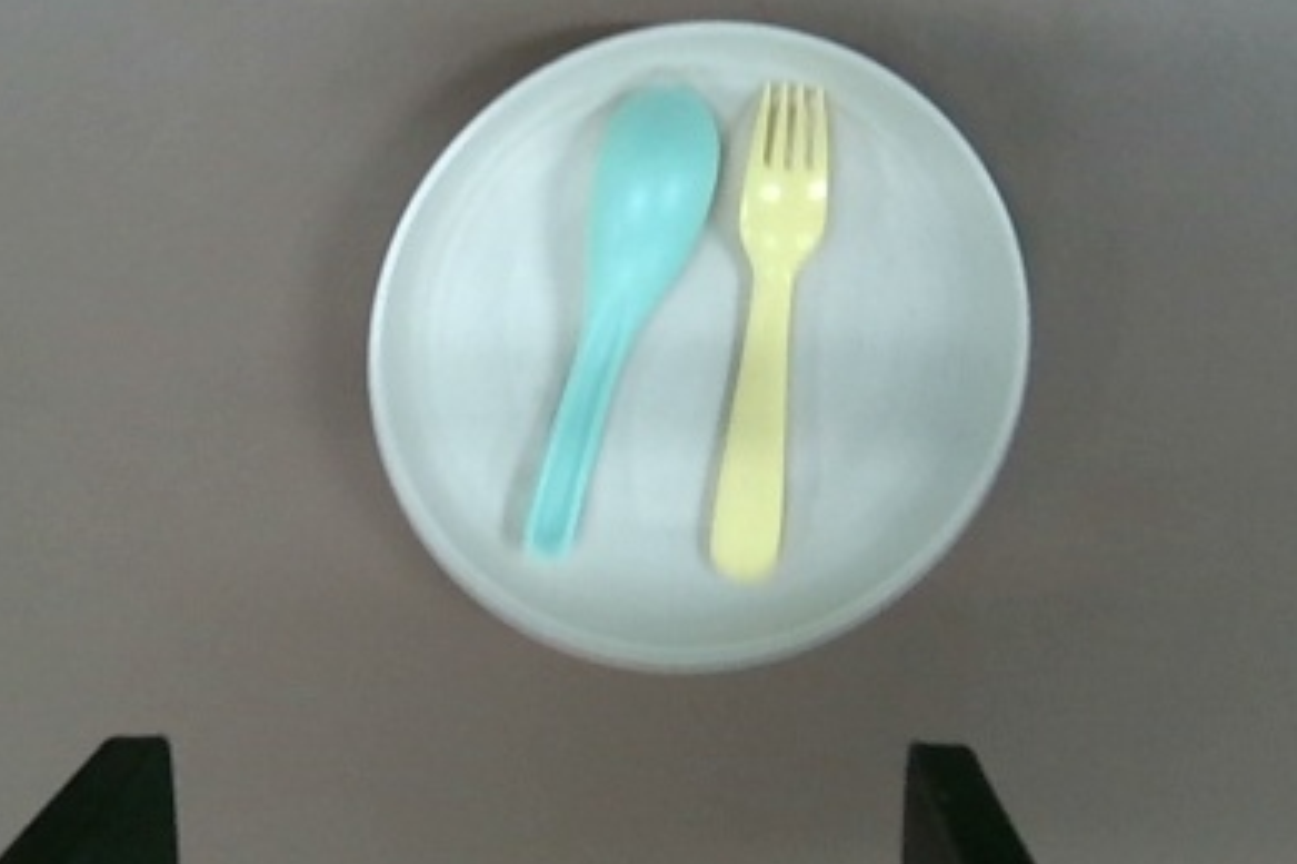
Operator: How wide is the plate, so I know how far to open the claw?
Robot: 7.7in
Operator: For the log: distance between the teal spoon located at (658, 165) and the plate located at (911, 298)?
Robot: 3.7in
